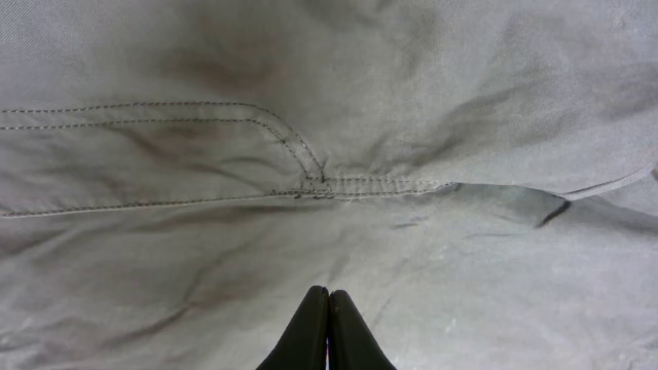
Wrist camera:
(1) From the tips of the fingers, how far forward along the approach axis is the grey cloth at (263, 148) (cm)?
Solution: 7.5 centimeters
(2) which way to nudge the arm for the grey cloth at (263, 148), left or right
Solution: left
